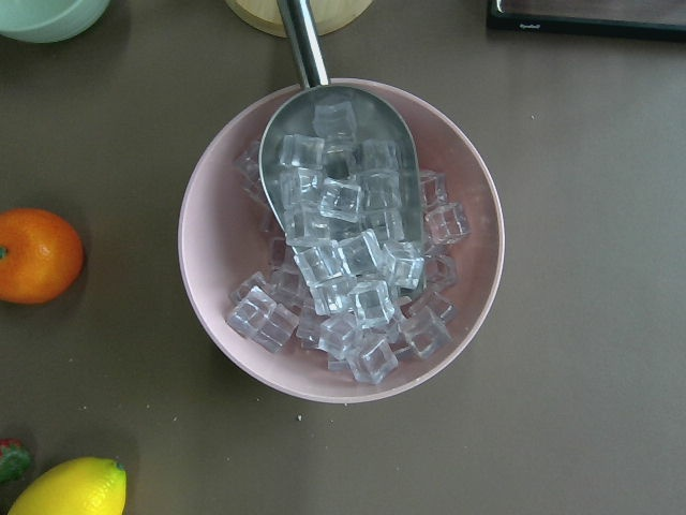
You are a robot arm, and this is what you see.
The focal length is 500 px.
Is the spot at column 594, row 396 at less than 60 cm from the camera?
yes
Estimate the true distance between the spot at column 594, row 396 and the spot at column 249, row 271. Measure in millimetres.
277 mm
